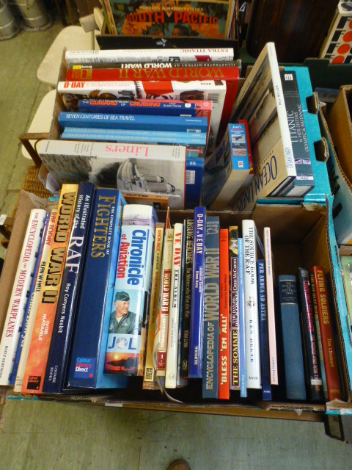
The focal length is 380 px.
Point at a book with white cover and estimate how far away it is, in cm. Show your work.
Position in the image: (35, 305)
Edges: (16, 391), (54, 209)
Size in the image = √((54 - 16)² + (391 - 209)²) = 186 px
True size ≈ 27.7 cm
Depth = focal length · true size / size in the image = 380 · 27.7 / 186 = 56.6 cm
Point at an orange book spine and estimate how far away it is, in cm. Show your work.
Position in the image: (50, 293)
Edges: (31, 393), (70, 184)
Size in the image = √((70 - 31)² + (393 - 184)²) = 213 px
True size ≈ 30.1 cm
Depth = focal length · true size / size in the image = 380 · 30.1 / 213 = 53.7 cm
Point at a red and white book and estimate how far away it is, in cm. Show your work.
Position in the image: (174, 310)
Edges: (171, 388), (178, 223)
Size in the image = √((178 - 171)² + (388 - 223)²) = 165 px
True size ≈ 23.4 cm
Depth = focal length · true size / size in the image = 380 · 23.4 / 165 = 53.9 cm
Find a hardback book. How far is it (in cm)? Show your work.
Position in the image: (69, 292)
Edges: (51, 392), (88, 182)
Size in the image = √((88 - 51)² + (392 - 182)²) = 213 px
True size ≈ 29.6 cm
Depth = focal length · true size / size in the image = 380 · 29.6 / 213 = 52.8 cm
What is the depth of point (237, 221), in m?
0.678
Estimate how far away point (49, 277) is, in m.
0.547
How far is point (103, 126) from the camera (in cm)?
63.6
